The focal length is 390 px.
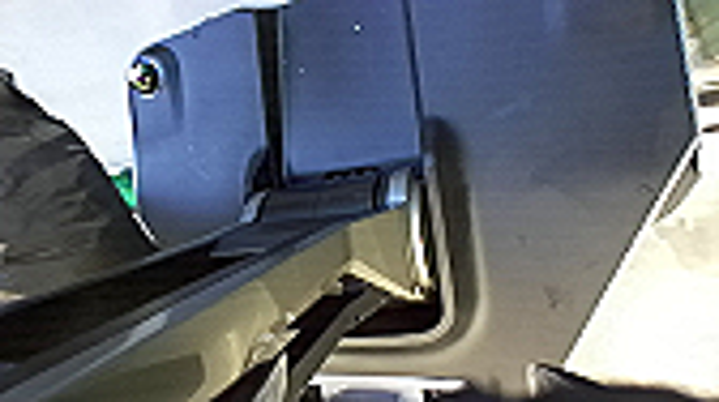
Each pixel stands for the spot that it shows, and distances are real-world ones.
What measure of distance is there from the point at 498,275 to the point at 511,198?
2.99 inches

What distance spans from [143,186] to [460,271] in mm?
463

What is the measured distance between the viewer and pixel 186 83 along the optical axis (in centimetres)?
53.2

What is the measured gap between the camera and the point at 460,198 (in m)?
0.385

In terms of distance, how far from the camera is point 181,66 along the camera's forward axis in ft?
1.751

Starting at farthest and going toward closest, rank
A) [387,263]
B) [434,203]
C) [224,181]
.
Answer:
[224,181] > [434,203] > [387,263]

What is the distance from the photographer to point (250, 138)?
0.507 metres

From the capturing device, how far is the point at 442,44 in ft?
1.320

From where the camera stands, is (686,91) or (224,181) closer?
(686,91)

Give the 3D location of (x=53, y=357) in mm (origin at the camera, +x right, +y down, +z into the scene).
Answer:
(-87, 44, 110)

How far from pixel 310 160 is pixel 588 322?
1.152 ft

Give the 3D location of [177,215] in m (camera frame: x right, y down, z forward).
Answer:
(-0.259, 0.021, 0.556)

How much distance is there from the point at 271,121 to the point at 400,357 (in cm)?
32.4

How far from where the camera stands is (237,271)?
16.9 cm

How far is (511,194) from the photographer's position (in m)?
0.375

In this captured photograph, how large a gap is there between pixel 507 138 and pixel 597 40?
0.117 meters

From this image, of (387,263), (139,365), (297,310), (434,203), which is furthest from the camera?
(434,203)

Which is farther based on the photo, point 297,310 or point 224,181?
point 224,181

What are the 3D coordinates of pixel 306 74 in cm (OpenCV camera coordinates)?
(-6.7, -16.3, 49.9)

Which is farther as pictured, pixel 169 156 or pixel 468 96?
pixel 169 156

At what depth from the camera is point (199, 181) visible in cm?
53.7

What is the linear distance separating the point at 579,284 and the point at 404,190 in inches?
7.37

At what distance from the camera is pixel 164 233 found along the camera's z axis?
1.859 feet
